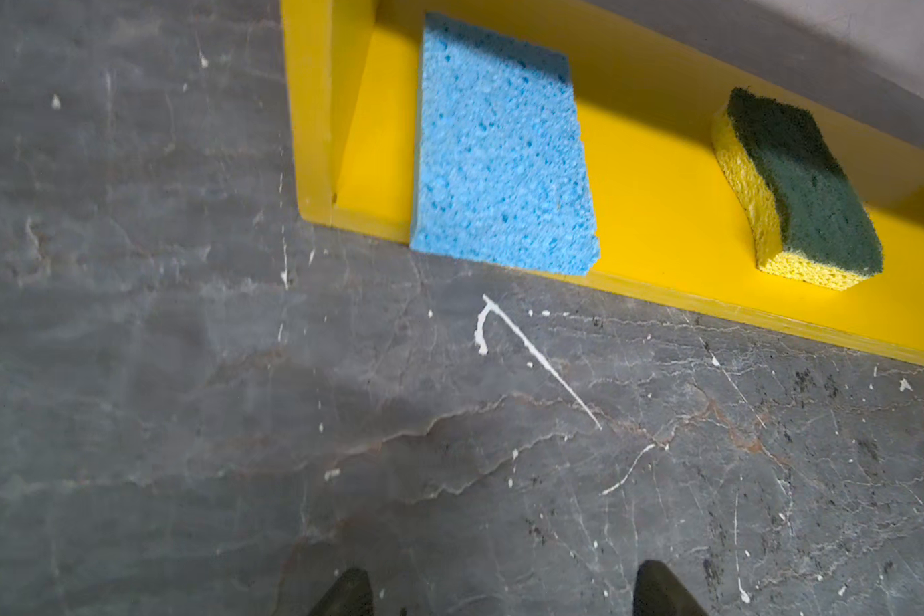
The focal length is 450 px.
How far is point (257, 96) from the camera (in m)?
0.190
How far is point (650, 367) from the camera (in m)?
0.203
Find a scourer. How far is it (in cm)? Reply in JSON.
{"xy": [810, 223], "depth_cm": 22.9}
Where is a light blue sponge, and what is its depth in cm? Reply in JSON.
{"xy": [502, 179], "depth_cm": 18.3}
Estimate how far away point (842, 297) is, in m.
0.253
